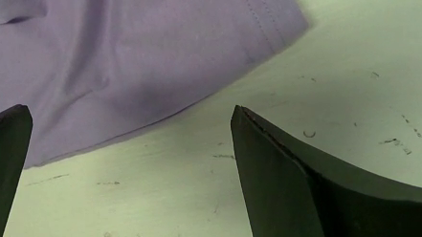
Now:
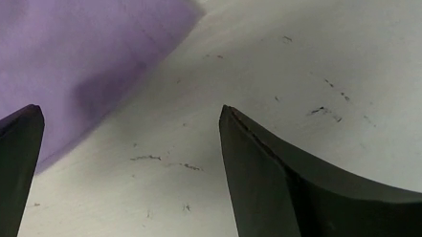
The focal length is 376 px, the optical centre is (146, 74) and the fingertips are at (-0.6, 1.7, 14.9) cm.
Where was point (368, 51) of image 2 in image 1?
out of view
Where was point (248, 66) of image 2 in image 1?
[336, 91]
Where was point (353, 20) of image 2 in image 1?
out of view
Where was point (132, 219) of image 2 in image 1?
[200, 212]
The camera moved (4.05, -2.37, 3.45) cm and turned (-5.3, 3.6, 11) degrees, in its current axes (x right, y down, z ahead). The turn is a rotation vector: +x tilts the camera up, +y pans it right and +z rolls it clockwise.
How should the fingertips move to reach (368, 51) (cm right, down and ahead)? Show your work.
In image 1: out of view, so can't triangulate
Depth ~ 15.5 cm
Right of the camera ~ 9.3 cm
Down from the camera ~ -1.0 cm
Offset = (right, down, depth) - fingertips = (9.3, -1.0, 15.5) - (-0.6, 1.7, 14.9) = (9.9, -2.7, 0.6) cm
Would closing now pinch that exact spot? no
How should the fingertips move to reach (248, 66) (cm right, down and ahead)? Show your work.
In image 1: (336, 91)
Lens distortion: small
Corrected for the turn = (336, 91) rotated by (5.3, -3.6, -11) degrees = (305, 23)
Shift in x = 305 - 248 = 57 px
Pixels from centre = 305 - 146 = 159 px
Depth = (focal length * move right - pixels from centre * move ahead) / shift = (376 * 4.05 - 159 * 3.45) / 57 = (1522.8 - 548.55) / 57 = 974.25 / 57 = 17.1 cm
Right of the camera = (x - centre x) * depth / focal length = (248 - 146) * 17.1 / 376 = 4.6 cm
Down from the camera = (y - centre y) * depth / focal length = (66 - 74) * 17.1 / 376 = -0.4 cm
Offset = (right, down, depth) - fingertips = (4.6, -0.4, 17.1) - (-0.6, 1.7, 14.9) = (5.2, -2.1, 2.2) cm
Would closing now pinch that exact spot? no
